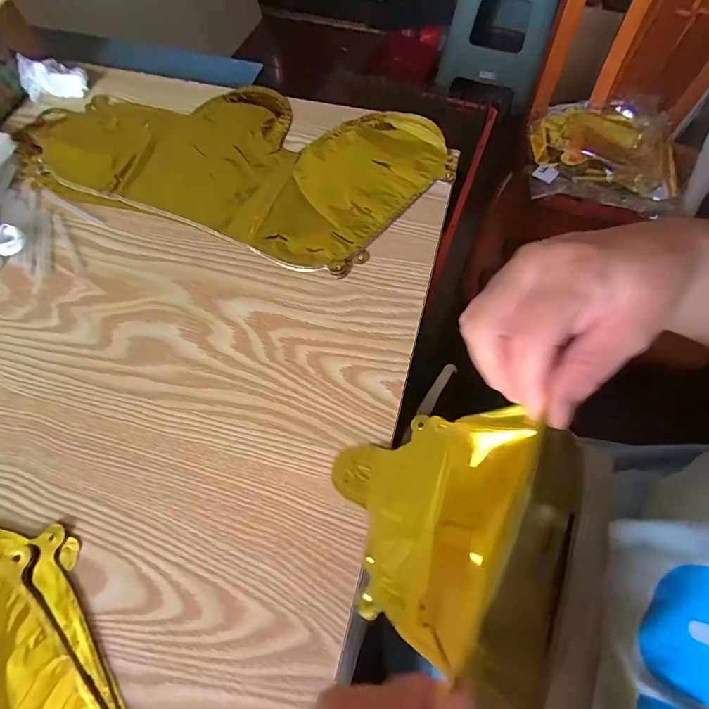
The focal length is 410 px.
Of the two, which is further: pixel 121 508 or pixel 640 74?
pixel 640 74

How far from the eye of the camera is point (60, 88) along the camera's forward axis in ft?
1.590

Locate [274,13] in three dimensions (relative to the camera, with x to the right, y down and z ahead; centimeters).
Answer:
(-36.7, -157.1, 188.8)

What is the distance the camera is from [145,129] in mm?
453

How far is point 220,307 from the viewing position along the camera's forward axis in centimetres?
36.1

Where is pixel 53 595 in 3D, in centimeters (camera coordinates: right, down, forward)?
(-19.7, 15.7, 26.8)

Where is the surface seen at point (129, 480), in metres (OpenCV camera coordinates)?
(-0.164, 0.092, 0.300)

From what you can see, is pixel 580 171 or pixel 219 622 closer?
pixel 219 622

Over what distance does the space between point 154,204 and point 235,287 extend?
5.46 inches

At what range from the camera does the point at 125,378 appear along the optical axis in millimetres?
334

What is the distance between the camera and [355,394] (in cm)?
32.2

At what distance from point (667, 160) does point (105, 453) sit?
3.202ft

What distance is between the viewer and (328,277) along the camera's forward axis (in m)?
0.369

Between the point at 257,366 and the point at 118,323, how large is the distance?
5.18 inches

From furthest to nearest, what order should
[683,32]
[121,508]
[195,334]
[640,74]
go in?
1. [640,74]
2. [683,32]
3. [195,334]
4. [121,508]

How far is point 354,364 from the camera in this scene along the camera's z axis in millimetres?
333

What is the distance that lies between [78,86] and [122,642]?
1.894ft

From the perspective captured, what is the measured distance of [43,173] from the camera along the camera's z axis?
1.417 ft

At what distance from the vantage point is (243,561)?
0.275 m

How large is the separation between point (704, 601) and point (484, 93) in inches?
76.35

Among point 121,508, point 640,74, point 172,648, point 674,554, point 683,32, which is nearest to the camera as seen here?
point 674,554

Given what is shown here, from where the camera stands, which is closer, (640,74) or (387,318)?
(387,318)

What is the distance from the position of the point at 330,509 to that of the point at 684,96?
43.00 inches
